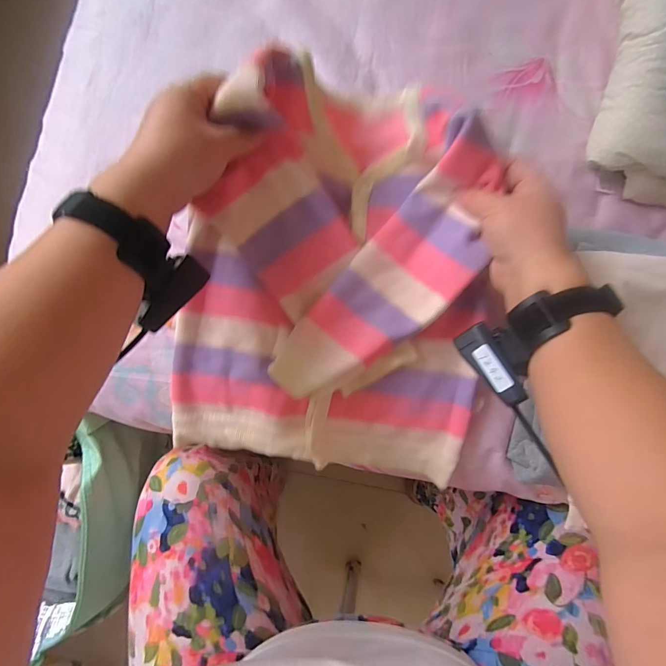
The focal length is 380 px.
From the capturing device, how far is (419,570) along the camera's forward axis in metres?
1.092

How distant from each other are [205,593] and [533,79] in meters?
0.643

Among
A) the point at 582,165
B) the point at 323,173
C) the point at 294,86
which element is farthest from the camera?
the point at 582,165

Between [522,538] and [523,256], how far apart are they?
343 mm

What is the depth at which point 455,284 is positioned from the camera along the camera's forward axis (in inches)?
13.17

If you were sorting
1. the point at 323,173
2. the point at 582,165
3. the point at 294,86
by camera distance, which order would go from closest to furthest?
the point at 294,86, the point at 323,173, the point at 582,165

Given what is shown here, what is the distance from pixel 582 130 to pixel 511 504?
45.0 centimetres

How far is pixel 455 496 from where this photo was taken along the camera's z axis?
0.604 meters

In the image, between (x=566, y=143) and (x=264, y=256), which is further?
(x=566, y=143)

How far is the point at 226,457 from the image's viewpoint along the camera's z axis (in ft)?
1.614

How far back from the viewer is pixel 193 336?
383 mm

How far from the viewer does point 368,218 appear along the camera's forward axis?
1.248ft

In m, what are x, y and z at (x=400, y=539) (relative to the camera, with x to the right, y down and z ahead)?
(0.210, 0.646, 1.149)

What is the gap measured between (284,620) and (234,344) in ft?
0.979

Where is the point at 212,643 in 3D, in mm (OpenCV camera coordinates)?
(-113, 291, 341)

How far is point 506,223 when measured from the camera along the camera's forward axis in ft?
0.967

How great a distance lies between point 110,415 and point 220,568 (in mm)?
210

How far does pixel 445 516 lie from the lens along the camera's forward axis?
0.615 meters

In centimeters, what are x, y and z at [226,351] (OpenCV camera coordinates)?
(-10.9, 2.0, 38.7)

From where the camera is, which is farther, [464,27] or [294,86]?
[464,27]

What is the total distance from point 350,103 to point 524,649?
55.8cm

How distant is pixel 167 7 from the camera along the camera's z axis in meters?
0.427

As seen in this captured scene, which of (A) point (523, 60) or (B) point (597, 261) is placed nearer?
(B) point (597, 261)
